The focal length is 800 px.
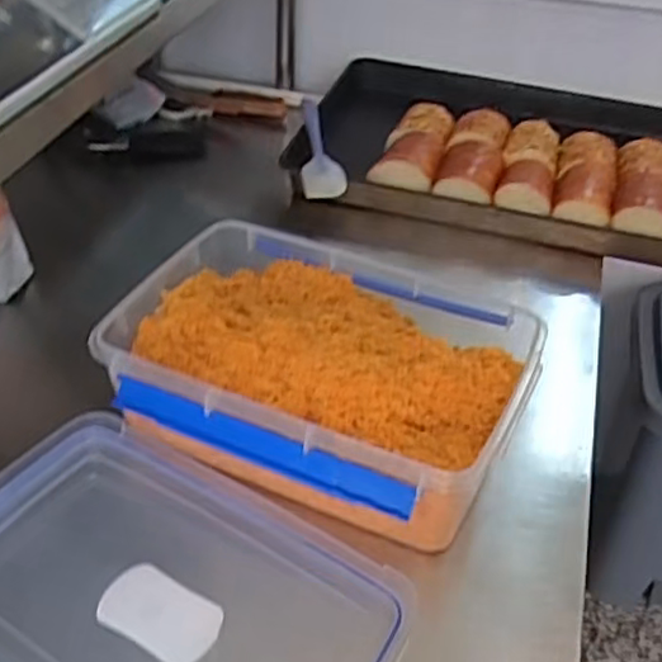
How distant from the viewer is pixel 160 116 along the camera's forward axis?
4.473 ft

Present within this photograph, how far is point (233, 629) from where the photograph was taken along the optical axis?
2.023ft

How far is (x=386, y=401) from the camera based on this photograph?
0.664 m

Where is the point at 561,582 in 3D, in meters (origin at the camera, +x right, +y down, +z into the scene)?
(0.191, 0.209, 0.654)

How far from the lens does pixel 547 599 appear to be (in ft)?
2.117

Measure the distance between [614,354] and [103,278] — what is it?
97.5cm

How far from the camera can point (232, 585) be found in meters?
0.640

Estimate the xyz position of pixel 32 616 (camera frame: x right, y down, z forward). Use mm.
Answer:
(-234, 224, 610)

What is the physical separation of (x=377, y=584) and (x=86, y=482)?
0.281 m

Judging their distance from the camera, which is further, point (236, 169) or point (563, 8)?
point (236, 169)

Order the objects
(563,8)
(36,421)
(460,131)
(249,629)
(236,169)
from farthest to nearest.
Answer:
(236,169)
(563,8)
(460,131)
(36,421)
(249,629)

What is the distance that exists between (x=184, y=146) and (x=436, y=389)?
754 millimetres

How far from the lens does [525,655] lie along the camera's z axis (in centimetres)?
60.5

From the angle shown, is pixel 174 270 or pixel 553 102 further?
pixel 553 102

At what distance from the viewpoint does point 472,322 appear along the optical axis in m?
0.788

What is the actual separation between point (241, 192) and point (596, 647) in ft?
3.490

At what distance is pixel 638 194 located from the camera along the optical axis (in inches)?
39.91

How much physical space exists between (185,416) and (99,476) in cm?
11.6

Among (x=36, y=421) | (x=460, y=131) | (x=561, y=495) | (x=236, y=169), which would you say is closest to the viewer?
(x=561, y=495)

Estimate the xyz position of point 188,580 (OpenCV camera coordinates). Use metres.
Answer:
(-0.118, 0.205, 0.645)

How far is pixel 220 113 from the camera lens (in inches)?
52.92

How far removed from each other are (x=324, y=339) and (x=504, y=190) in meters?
0.418

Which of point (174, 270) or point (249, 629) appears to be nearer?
point (249, 629)
